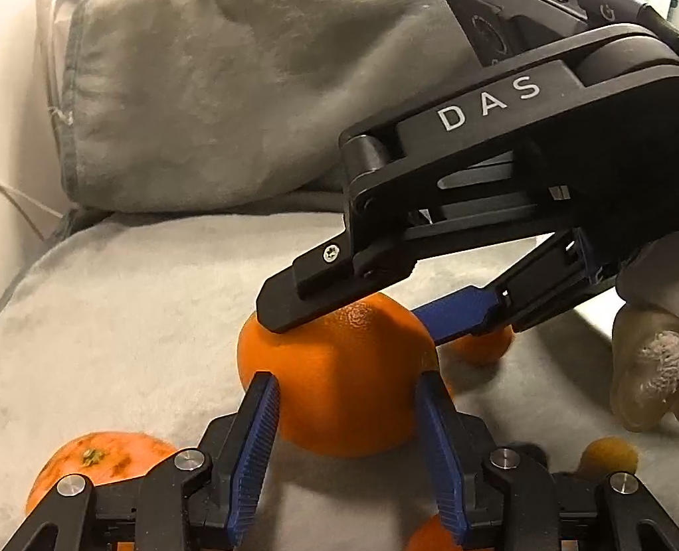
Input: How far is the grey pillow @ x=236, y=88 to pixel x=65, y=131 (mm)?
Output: 133
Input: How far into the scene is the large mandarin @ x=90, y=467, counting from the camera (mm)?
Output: 100
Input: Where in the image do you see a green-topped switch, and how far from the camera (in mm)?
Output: No green-topped switch in view.
